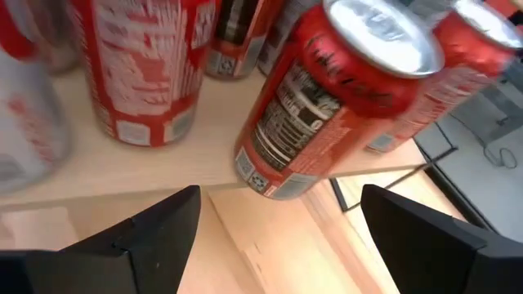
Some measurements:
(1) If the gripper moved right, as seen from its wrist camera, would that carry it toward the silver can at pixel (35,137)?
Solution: no
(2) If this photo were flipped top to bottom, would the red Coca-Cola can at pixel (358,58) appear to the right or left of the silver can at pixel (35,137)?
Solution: right
